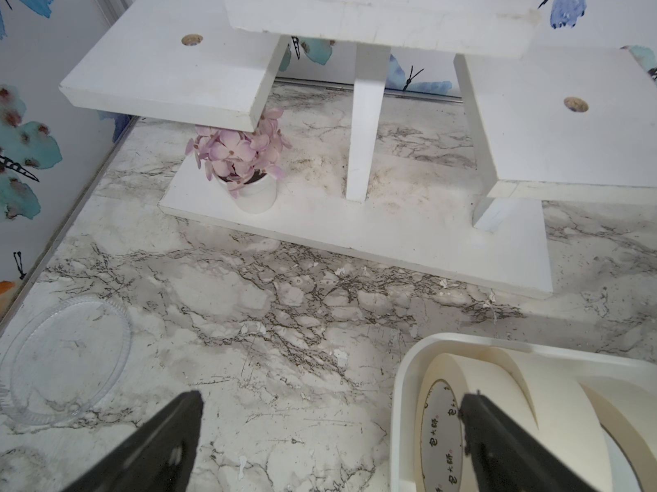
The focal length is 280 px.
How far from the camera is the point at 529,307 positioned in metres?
0.307

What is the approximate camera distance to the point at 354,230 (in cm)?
32.9

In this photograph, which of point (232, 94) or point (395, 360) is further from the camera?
point (395, 360)

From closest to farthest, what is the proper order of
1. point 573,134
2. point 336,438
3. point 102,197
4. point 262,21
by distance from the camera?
point 262,21
point 573,134
point 336,438
point 102,197

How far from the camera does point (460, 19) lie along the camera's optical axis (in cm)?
12.9

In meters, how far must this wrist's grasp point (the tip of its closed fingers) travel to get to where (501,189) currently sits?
0.169

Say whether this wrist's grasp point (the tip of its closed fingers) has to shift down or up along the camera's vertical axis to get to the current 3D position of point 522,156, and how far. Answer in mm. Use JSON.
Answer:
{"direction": "up", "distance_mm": 109}

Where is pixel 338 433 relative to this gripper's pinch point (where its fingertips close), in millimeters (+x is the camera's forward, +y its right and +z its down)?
(158, 9, 110)

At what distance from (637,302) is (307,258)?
0.381m

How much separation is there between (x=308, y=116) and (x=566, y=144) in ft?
1.108

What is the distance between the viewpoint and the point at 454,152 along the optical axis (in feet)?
1.352

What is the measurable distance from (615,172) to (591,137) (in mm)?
31

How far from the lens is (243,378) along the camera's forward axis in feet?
0.890

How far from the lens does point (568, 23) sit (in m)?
0.378

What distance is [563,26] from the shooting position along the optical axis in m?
0.382

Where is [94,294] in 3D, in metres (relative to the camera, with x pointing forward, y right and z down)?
(0.306, -0.258, 0.050)

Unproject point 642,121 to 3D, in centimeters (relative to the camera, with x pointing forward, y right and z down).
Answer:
(20.1, 22.9, -8.6)

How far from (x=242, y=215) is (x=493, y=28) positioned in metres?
0.280

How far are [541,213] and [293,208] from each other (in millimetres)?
309

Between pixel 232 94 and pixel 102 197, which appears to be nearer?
pixel 232 94

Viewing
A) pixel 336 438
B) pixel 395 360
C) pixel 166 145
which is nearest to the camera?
pixel 336 438

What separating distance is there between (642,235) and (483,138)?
1.101 ft

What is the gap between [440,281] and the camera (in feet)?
1.049

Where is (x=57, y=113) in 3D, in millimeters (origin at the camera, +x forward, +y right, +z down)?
(384, -371, -170)

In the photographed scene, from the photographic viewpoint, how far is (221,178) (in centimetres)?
28.7

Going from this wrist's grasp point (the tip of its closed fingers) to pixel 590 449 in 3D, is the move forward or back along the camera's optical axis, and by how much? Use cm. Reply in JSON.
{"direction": "forward", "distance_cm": 5.1}
